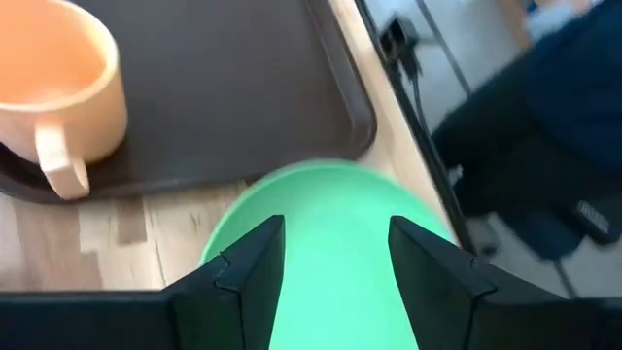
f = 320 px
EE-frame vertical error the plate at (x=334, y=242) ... Down: 10.8cm
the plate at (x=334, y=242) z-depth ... 30.7cm
